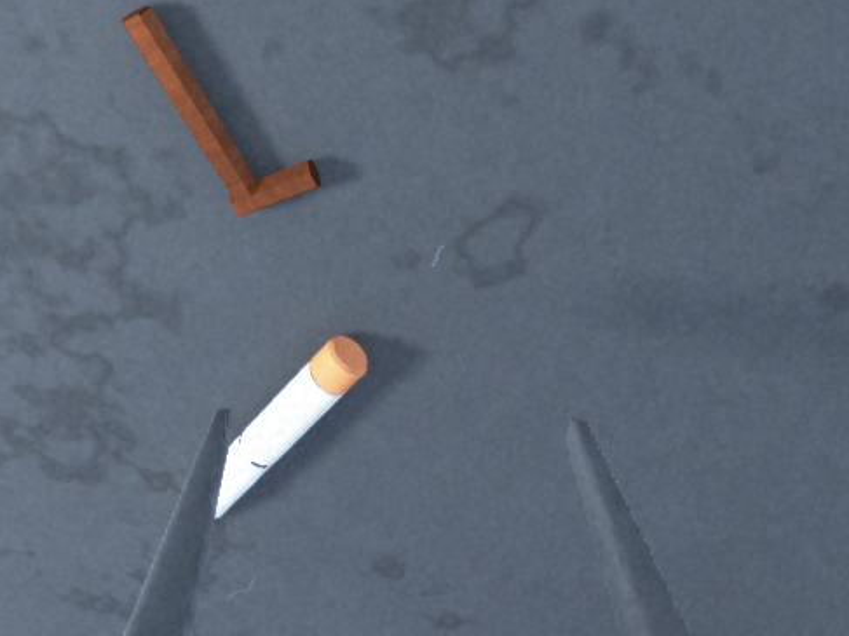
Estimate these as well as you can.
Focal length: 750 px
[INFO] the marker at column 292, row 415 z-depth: 8.3 in
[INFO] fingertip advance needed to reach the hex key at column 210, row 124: 1.9 in
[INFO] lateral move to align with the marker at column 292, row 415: left: 1.1 in
